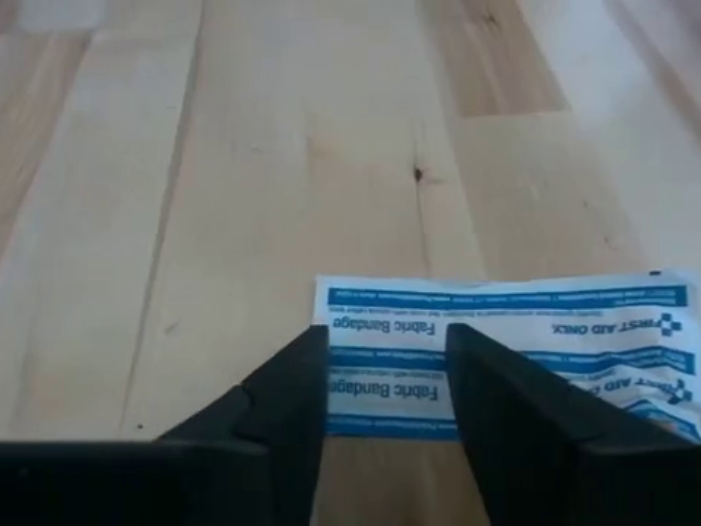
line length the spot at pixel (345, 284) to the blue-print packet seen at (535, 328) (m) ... 0.042
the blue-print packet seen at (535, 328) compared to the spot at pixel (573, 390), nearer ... spot at pixel (573, 390)
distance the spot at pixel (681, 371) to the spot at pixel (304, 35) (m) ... 0.146
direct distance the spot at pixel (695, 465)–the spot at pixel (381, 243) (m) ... 0.080
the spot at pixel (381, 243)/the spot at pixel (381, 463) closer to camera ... spot at pixel (381, 463)
